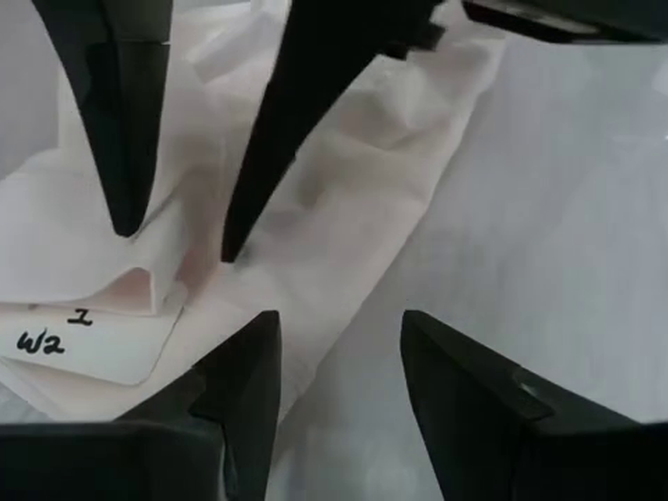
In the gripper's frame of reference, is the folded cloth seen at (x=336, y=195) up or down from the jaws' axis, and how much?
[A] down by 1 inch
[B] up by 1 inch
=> B
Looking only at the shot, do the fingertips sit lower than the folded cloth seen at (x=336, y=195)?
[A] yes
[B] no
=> A
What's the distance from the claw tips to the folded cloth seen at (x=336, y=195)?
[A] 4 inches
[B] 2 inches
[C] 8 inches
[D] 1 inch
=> B
